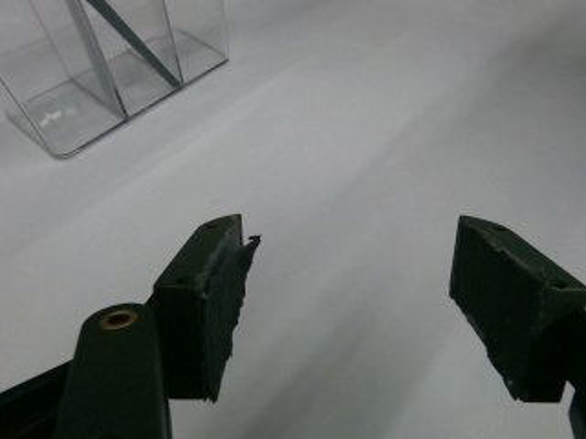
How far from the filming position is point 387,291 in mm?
178

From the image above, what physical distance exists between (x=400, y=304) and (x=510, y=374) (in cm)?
9.9

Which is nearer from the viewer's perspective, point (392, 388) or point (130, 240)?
point (392, 388)

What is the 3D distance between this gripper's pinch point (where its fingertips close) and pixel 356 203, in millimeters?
96

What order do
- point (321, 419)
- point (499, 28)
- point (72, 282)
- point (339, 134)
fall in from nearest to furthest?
1. point (321, 419)
2. point (72, 282)
3. point (339, 134)
4. point (499, 28)

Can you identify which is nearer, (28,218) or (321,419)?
(321,419)

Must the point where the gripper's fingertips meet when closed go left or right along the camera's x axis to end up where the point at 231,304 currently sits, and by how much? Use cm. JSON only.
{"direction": "left", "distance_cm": 2.9}

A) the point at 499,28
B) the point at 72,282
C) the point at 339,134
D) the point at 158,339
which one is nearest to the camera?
the point at 158,339

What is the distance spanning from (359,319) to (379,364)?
0.020m

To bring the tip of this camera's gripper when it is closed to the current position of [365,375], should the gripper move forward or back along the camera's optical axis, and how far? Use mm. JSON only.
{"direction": "forward", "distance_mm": 44}

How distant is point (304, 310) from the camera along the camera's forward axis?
0.173m

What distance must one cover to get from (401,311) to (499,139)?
13.4 cm

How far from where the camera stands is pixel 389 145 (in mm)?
230

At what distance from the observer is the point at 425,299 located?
176 mm

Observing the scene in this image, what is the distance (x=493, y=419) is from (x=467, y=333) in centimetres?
3.4

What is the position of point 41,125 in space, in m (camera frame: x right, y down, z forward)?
(-0.124, -0.047, 0.202)

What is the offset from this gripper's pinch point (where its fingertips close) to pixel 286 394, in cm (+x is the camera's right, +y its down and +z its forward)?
(-1.8, 6.0, 4.0)

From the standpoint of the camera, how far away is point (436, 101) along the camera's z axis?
0.832 feet

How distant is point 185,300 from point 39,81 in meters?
0.171

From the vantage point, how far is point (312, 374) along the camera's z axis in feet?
0.516

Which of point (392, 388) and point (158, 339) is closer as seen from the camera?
point (158, 339)

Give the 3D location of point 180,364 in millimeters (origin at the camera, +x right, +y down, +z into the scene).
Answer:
(-20, 26, 71)

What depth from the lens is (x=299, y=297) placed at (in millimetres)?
176

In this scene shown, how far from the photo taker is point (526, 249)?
3.13 inches

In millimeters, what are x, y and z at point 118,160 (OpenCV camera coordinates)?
(-94, -32, 220)

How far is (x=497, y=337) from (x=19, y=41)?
0.206m

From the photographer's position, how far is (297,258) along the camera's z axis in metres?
0.187
